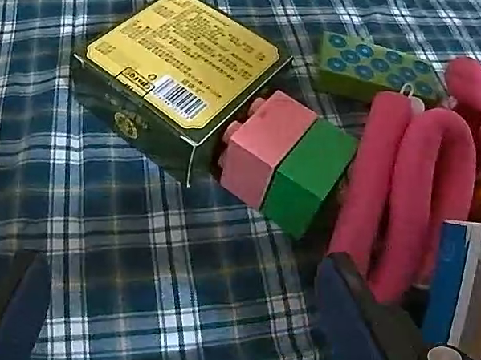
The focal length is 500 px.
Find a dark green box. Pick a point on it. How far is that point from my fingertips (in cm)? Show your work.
Where the fingertips would meet: at (178, 256), depth ≈ 13.1 cm
Dark green box: at (170, 74), depth ≈ 18.4 cm
Forward = object depth - fingertip depth = 18.4 - 13.1 = 5.3 cm
Right of the fingertips ≈ -0.3 cm
Down from the fingertips ≈ -5.4 cm
Straight-line distance = √(forward² + right² + down²) = √(5.3² + (-0.3)² + (-5.4)²) = 7.6 cm
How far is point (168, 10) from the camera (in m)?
0.207
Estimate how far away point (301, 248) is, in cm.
17.6
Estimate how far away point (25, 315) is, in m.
0.095
